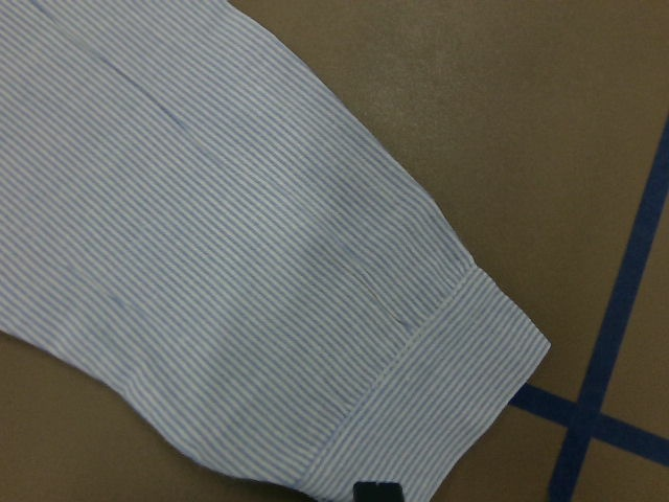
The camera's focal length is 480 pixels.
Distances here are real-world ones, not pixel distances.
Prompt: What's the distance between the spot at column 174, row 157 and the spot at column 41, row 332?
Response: 8.0 centimetres.

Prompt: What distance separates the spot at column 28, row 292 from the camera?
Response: 17.5 centimetres.

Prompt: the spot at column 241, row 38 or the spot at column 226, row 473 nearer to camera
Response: The spot at column 226, row 473.

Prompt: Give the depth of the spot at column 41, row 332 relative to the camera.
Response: 17.4 centimetres.

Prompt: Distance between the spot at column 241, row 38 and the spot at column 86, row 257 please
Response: 10.5 centimetres.

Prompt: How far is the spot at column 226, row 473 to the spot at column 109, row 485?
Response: 4.4 centimetres.

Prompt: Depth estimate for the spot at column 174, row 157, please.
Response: 18.6 centimetres.

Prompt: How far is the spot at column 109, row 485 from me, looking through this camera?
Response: 17.1 centimetres.

